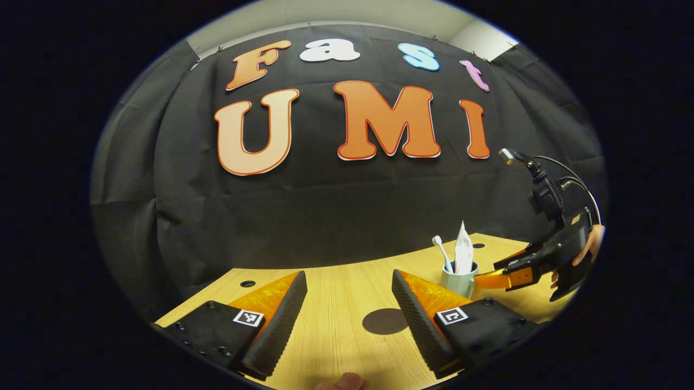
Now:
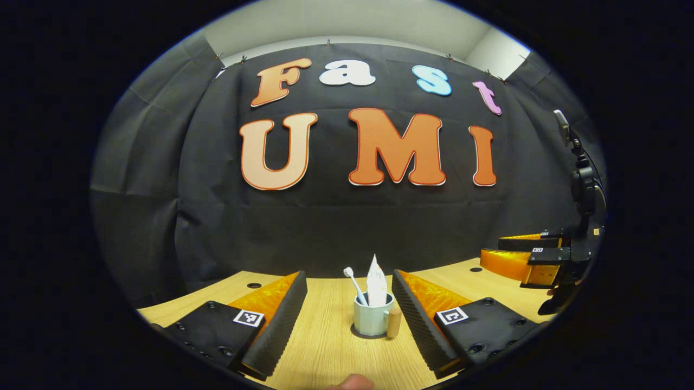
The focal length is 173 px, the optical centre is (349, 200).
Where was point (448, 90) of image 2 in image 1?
[435, 65]
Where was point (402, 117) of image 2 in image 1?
[390, 90]
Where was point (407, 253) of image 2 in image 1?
[406, 232]
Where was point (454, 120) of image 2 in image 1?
[444, 93]
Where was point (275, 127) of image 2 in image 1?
[252, 107]
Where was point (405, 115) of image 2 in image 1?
[394, 87]
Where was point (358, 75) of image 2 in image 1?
[342, 52]
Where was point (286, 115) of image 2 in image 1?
[264, 94]
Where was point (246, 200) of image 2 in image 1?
[227, 189]
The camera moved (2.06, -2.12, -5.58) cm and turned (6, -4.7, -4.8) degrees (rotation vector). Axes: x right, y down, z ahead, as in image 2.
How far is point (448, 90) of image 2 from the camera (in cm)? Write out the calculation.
Same point in image 1: (435, 65)
Lens distortion: too large to triangulate
Depth ≈ 57.7 cm
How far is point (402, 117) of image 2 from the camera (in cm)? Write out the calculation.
Same point in image 1: (390, 90)
Lens distortion: too large to triangulate
Depth ≈ 58.1 cm
